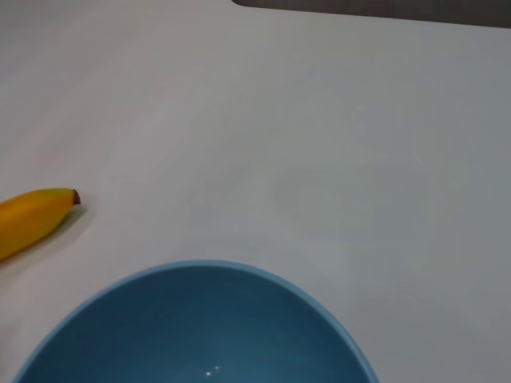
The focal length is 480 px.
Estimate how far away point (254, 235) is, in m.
0.324
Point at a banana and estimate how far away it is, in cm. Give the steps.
Location: (31, 218)
Endpoints: (21, 194), (44, 237)
Size in pixels = sqrt((44 - 21)^2 + (237 - 194)^2) = 49 px
Physical size: about 3.5 cm
Distance = focal length * physical size / size in pixels = 480 * 3.5 / 49 = 34.3 cm
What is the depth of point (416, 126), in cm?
36.2
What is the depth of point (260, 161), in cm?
37.2
